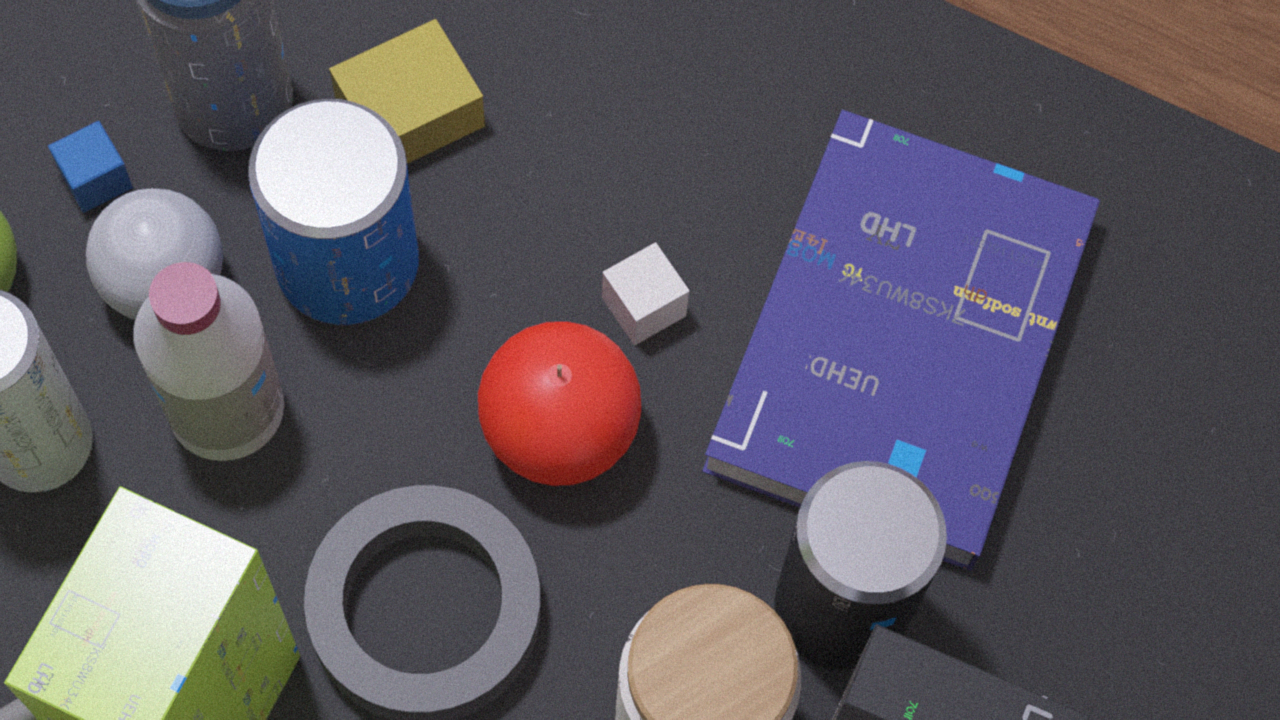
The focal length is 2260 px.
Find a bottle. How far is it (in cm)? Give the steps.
Location: (209, 362)
Opposite edges: (152, 384), (265, 336)
Apparent size = √((265 - 152)² + (384 - 336)²) = 123 px
True size ≈ 5.6 cm
Depth = focal length · true size / apparent size = 2260 · 5.6 / 123 = 102.9 cm
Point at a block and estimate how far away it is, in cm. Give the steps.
Location: (414, 89)
Opposite edges: (383, 43), (434, 149)
Apparent size = √((434 - 383)² + (149 - 43)²) = 118 px
True size ≈ 6.1 cm
Depth = focal length · true size / apparent size = 2260 · 6.1 / 118 = 116.8 cm
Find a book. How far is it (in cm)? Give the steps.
Location: (905, 326)
Opposite edges: (769, 292), (1036, 385)
Apparent size = √((1036 - 769)² + (385 - 292)²) = 283 px
True size ≈ 14.1 cm
Depth = focal length · true size / apparent size = 2260 · 14.1 / 283 = 112.6 cm
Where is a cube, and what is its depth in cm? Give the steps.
Location: (645, 293)
Opposite edges: (626, 260), (664, 327)
Apparent size = √((664 - 626)² + (327 - 260)²) = 77 px
True size ≈ 4.0 cm
Depth = focal length · true size / apparent size = 2260 · 4.0 / 77 = 117.4 cm
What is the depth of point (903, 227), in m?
1.15
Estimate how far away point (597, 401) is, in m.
1.06
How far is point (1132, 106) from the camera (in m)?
1.21
